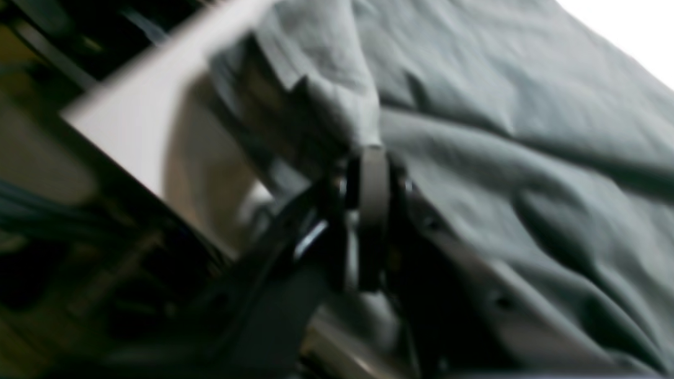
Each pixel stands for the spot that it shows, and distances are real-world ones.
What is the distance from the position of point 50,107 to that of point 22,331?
662mm

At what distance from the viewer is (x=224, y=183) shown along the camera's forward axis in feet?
0.806

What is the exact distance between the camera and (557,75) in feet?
0.907

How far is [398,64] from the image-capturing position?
0.877 feet

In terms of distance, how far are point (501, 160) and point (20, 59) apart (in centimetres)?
154.1

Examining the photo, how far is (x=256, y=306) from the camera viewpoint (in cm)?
6.2

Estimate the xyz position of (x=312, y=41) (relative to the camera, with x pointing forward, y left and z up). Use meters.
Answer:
(0.214, 0.015, 0.092)

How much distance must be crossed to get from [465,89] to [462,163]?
65 millimetres

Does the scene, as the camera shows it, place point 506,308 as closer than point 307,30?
Yes

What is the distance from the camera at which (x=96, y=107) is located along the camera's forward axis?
26.8cm

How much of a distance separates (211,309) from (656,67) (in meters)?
0.411

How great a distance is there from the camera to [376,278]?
0.103 metres

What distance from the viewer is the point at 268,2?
31.1cm

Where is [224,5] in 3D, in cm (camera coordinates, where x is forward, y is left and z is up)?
(30.9, 9.9, 16.4)

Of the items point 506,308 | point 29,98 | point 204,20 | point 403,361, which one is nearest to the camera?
point 506,308

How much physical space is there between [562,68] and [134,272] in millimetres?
1023

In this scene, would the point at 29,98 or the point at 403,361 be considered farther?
the point at 29,98

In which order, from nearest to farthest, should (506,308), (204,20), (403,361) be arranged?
(506,308)
(403,361)
(204,20)

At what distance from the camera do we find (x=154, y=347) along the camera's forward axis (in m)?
0.054

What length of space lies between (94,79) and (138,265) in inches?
18.52

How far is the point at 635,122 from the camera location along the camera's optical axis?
0.819 ft

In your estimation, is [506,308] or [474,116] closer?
[506,308]

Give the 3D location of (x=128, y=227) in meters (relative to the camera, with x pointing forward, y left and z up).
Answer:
(0.952, 0.563, -0.103)
